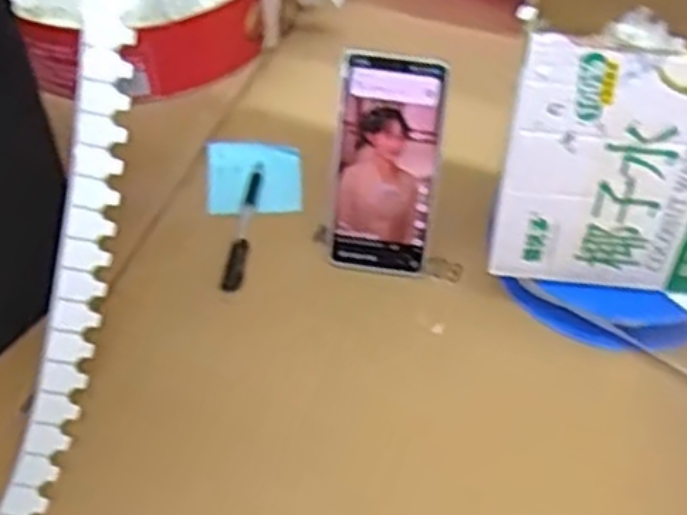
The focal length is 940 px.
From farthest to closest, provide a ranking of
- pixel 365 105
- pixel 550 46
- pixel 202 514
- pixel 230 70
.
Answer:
pixel 230 70, pixel 365 105, pixel 202 514, pixel 550 46

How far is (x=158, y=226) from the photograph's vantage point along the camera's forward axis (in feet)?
2.486

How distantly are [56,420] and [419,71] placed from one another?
339 millimetres

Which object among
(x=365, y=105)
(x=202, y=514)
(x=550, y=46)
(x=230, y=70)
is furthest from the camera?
(x=230, y=70)

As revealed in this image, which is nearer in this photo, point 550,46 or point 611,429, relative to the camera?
point 550,46

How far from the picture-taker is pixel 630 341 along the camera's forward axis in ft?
2.248

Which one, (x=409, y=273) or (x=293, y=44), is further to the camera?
(x=293, y=44)

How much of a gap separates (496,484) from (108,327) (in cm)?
29.0

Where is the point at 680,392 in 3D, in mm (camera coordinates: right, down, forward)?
(244, 97, 663)

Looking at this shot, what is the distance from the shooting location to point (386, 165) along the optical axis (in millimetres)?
698

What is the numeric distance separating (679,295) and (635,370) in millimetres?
64

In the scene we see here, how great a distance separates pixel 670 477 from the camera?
620 mm

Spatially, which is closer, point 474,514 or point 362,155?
point 474,514

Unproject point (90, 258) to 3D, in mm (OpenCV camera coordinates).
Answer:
(-160, 1, 611)

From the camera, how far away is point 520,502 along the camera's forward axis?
0.627m

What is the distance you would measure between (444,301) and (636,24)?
243 millimetres

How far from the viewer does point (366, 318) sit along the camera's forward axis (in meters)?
0.711

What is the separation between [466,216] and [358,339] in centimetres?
16.1

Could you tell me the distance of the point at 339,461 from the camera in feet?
2.132

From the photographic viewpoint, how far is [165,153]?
0.810 metres

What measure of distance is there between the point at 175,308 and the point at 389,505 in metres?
0.210

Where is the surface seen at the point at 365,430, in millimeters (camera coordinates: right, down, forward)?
(16, 123, 662)

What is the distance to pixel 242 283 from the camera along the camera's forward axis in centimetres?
72.4
